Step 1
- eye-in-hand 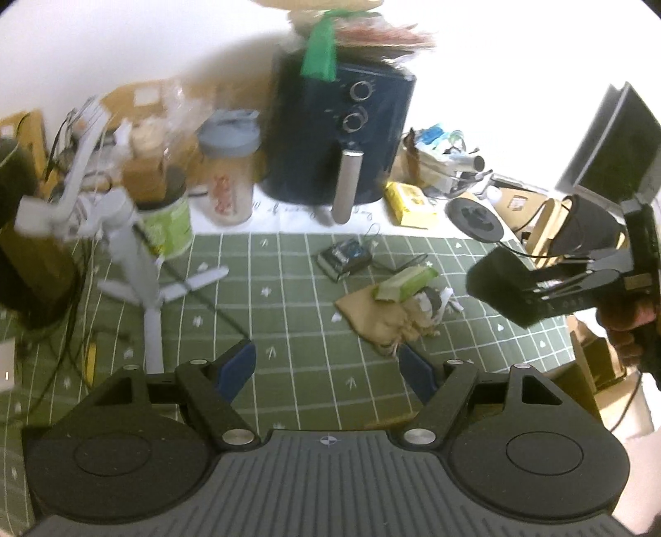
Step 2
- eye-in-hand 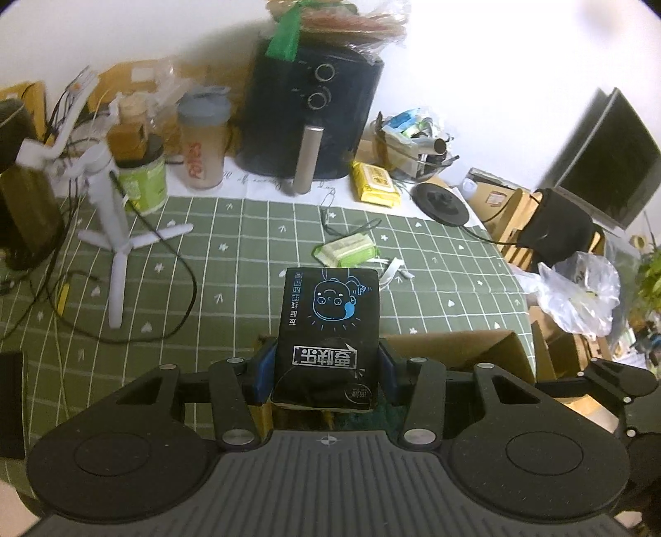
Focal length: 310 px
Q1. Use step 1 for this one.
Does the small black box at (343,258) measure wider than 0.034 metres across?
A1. yes

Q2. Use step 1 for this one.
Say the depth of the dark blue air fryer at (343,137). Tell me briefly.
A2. Roughly 0.454 metres.

